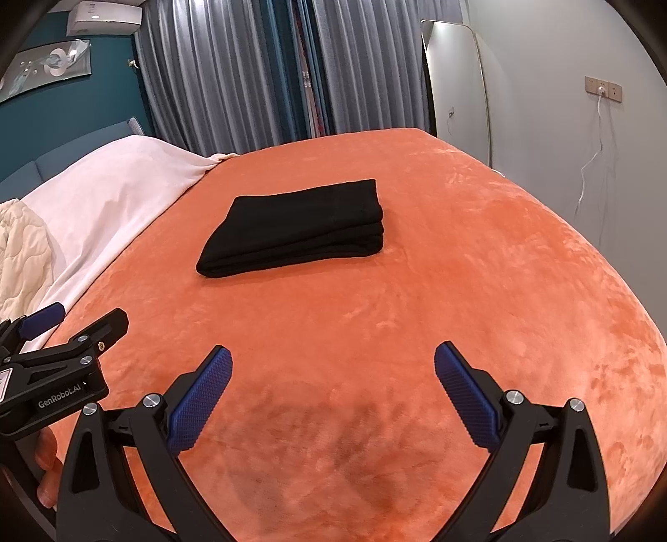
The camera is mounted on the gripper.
How long would a straight line from the spot at (x=211, y=340) to the spot at (x=240, y=144) be (centimeters)?
=> 191.6
what is distance of the spot at (x=240, y=144) to the camera
I need it in centimeters.
=> 175.4
What's the distance between the spot at (x=512, y=184) and the spot at (x=291, y=270) (centimeters)?
=> 55.4
what depth is the spot at (x=512, y=184) at
I need it in centimeters.
=> 48.2
Is the spot at (x=152, y=208) nearer the camera than the spot at (x=291, y=270), or is it the reverse?
=> spot at (x=291, y=270)
Which of the spot at (x=495, y=357) and the spot at (x=507, y=219) is at the greater distance from the camera?
=> spot at (x=507, y=219)
